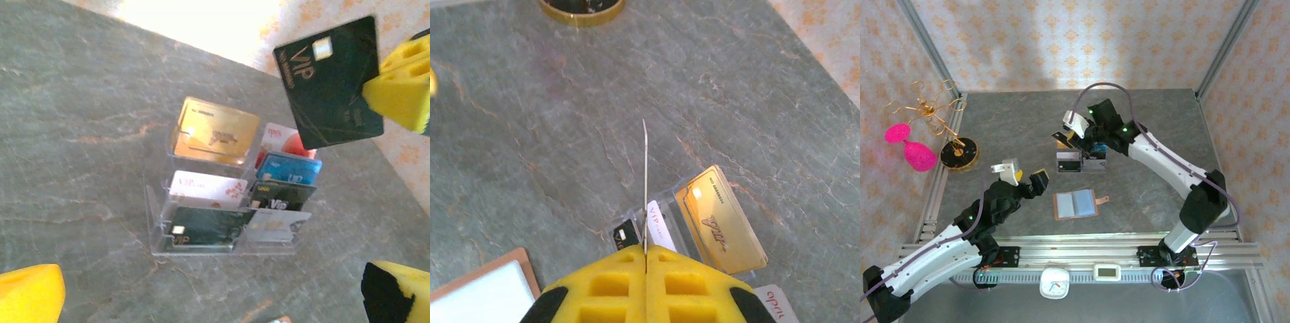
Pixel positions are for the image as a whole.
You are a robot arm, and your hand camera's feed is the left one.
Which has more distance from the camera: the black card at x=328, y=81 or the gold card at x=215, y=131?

The gold card is deeper.

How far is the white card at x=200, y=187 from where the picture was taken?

I'd say 0.303 m.

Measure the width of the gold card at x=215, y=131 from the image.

0.058 m, roughly.

